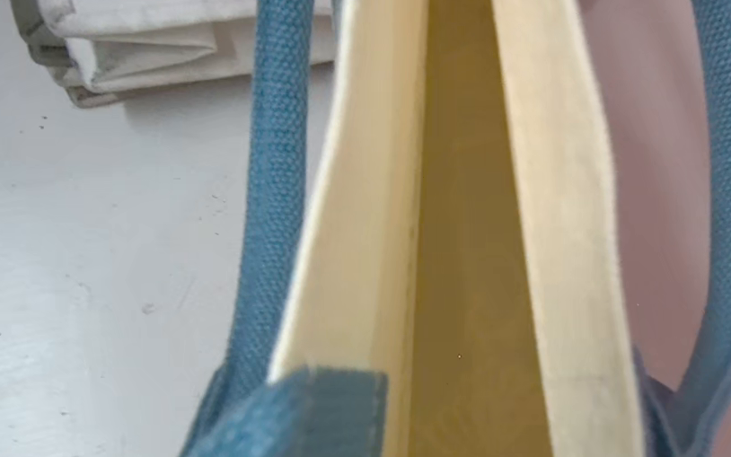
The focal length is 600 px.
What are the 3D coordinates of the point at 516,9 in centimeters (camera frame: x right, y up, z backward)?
(2.2, 2.8, -8.5)

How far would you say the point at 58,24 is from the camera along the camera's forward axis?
1.147ft

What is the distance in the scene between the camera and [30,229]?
0.38m

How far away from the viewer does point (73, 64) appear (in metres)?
0.39

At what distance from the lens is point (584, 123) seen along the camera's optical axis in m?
0.08

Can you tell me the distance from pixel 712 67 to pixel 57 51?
0.35 meters

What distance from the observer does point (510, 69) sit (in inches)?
3.36

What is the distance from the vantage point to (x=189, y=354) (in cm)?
35.5

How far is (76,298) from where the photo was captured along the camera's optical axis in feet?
1.20

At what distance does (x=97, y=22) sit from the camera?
1.159ft

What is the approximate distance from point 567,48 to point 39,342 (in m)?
0.34

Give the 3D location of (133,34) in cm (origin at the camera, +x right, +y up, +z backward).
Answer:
(-11.2, 9.0, -36.2)

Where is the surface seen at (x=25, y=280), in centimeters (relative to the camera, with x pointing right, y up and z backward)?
(-16.9, -2.9, -36.7)

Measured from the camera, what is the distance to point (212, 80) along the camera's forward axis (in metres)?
0.42

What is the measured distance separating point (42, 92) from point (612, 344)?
0.40 m
